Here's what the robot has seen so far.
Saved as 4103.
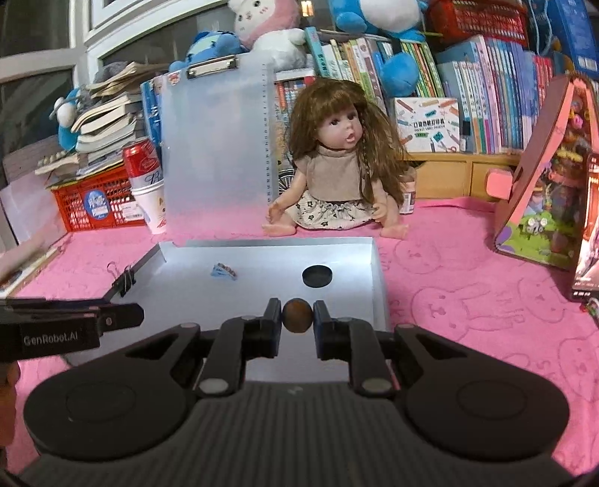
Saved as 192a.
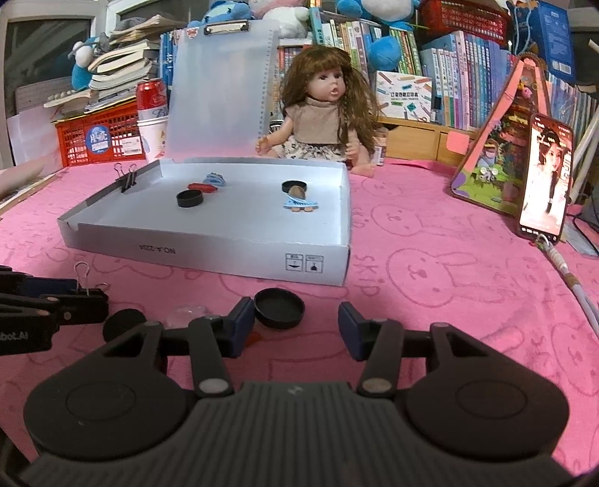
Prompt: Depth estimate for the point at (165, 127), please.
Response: 50.2 cm.

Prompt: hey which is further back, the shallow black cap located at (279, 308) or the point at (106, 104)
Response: The point at (106, 104).

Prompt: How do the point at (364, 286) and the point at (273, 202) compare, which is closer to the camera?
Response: The point at (364, 286).

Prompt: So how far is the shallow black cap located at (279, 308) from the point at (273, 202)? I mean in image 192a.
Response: 18.3 cm.

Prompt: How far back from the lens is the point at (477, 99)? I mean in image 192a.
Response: 46.6 cm.

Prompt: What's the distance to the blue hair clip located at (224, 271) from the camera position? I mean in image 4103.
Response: 32.4 cm.

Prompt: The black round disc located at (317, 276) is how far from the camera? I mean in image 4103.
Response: 30.6 cm.

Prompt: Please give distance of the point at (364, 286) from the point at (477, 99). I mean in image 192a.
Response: 55.7 cm.

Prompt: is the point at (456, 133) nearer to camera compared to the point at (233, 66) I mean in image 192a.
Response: Yes.

